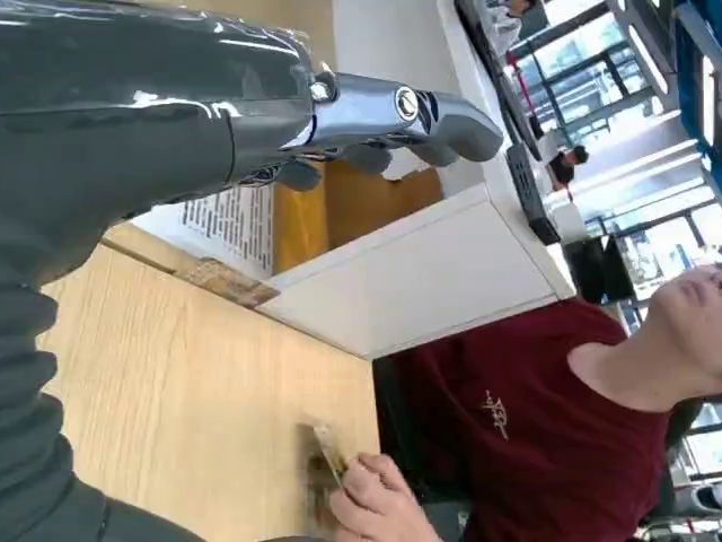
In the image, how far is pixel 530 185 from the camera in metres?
0.36

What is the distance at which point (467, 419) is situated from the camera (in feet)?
1.96

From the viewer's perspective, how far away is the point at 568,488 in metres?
0.53

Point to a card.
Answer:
[328, 449]

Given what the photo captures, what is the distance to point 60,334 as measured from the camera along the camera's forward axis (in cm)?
28.5

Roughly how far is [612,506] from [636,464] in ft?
0.18

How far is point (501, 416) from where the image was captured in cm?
58.7

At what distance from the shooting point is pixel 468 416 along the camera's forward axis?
60.0 centimetres

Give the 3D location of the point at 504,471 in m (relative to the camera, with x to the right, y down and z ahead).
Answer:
(0.170, 0.236, 0.558)

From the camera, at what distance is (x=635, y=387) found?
544 mm

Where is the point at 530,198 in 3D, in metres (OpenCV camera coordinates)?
(0.129, -0.055, 0.360)

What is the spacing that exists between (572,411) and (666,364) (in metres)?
0.12

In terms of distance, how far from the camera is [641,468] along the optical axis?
51.7cm
